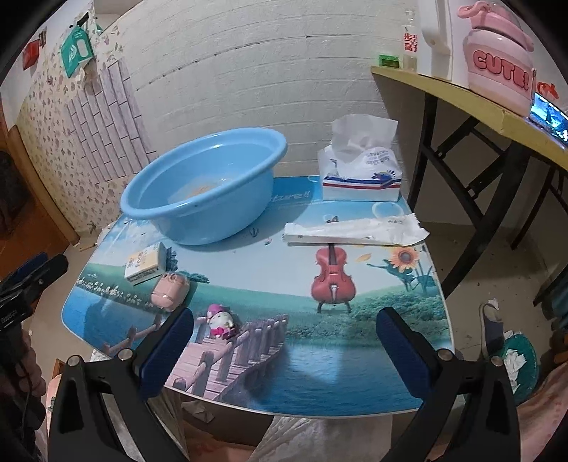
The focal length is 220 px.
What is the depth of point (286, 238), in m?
0.26
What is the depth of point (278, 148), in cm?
24.7
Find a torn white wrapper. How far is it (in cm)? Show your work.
Position in the image: (355, 232)
Endpoints: (355, 219), (357, 245)
Size in the image = √((357 - 355)² + (245 - 219)²) = 26 px
True size ≈ 3.2 cm
Depth = focal length · true size / size in the image = 220 · 3.2 / 26 = 27.1 cm
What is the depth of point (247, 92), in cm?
59.1
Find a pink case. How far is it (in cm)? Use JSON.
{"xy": [169, 291], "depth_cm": 20.6}
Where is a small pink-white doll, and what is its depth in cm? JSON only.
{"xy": [220, 321], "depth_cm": 18.5}
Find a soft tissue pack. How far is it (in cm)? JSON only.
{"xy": [360, 173], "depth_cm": 28.8}
